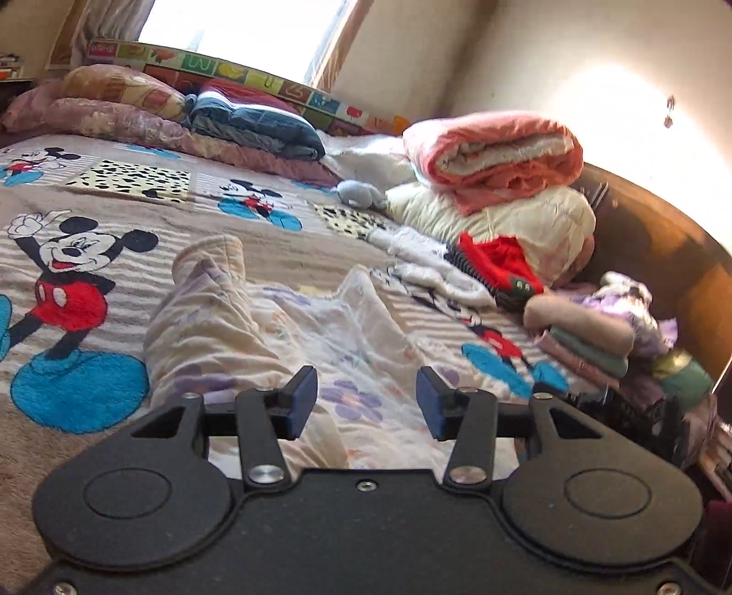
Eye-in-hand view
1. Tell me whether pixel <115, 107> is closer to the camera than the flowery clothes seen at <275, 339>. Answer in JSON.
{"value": false}
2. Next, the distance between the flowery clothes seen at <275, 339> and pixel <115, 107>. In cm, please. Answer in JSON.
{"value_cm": 121.2}
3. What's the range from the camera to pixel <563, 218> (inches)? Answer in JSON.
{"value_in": 33.8}
